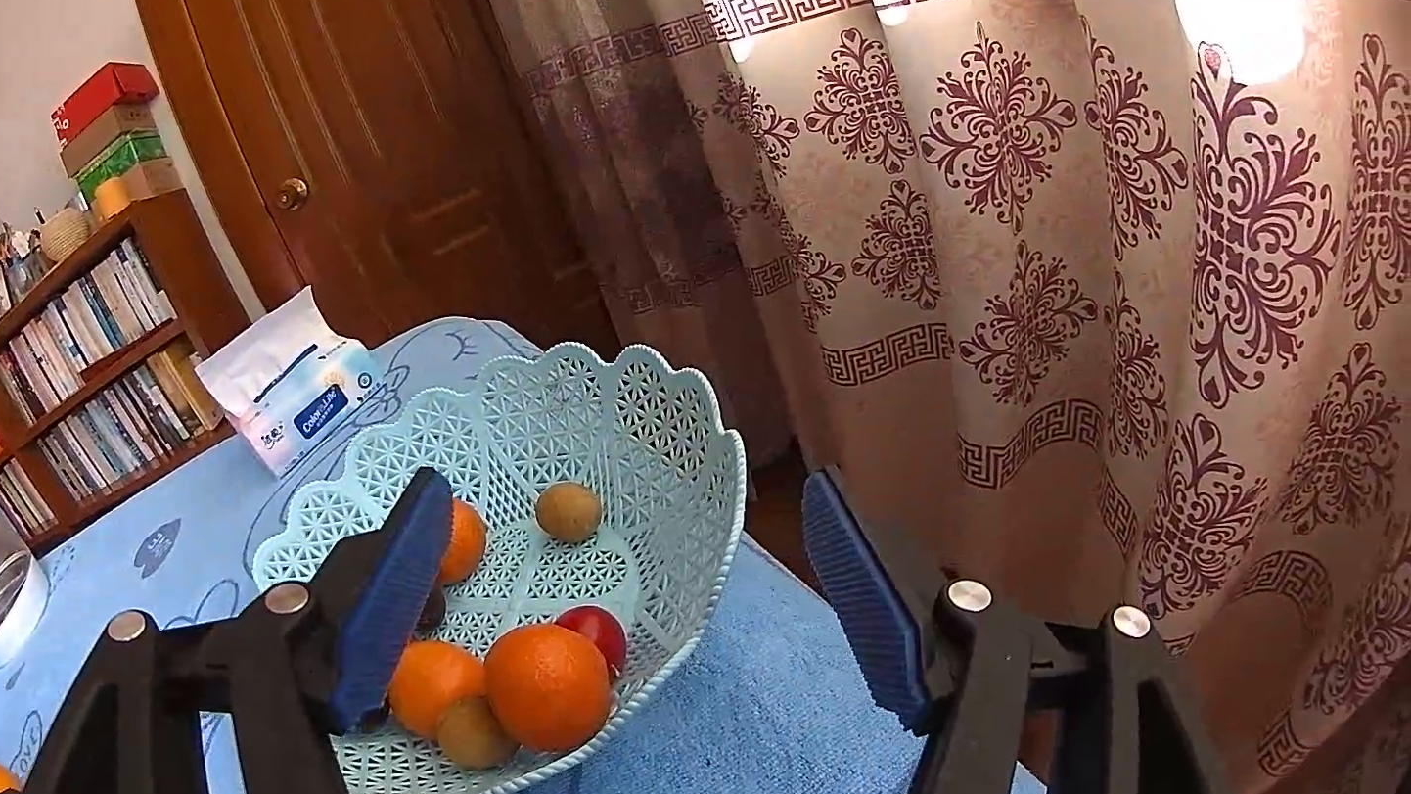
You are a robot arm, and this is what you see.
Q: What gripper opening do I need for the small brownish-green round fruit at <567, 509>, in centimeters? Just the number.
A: 2.8
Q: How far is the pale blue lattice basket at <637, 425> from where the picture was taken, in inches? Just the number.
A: 10.1
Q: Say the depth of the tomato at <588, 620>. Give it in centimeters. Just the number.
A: 17.7
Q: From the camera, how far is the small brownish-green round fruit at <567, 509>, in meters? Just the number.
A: 0.237
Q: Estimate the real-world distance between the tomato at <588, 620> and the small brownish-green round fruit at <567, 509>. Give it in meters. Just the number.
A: 0.064
